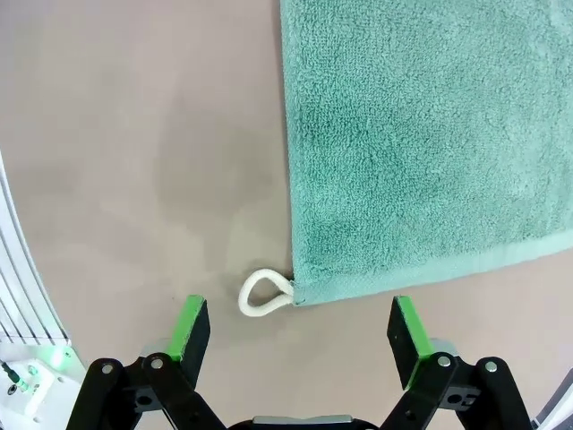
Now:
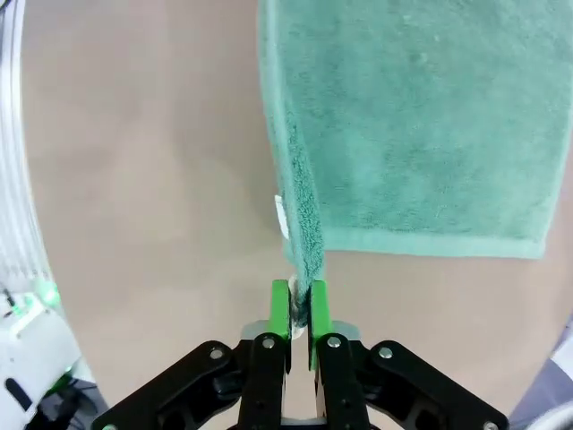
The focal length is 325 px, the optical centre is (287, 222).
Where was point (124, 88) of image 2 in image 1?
[202, 68]
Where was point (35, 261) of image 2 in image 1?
[32, 322]
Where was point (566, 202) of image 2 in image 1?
out of view
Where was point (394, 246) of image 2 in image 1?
[525, 252]
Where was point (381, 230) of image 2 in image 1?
[519, 238]
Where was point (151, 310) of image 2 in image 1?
[248, 385]
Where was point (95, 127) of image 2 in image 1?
[144, 140]
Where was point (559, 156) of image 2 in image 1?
out of view
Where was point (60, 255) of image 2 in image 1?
[95, 341]
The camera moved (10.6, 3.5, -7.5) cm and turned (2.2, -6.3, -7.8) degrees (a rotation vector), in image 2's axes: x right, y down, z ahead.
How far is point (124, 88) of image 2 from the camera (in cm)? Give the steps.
Same point in image 1: (202, 68)
Lens distortion: too large to triangulate
Depth by eye ~ 20.3 cm
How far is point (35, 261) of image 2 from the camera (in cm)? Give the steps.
Same point in image 1: (32, 322)
Lens distortion: too large to triangulate
Depth by eye ~ 42.0 cm
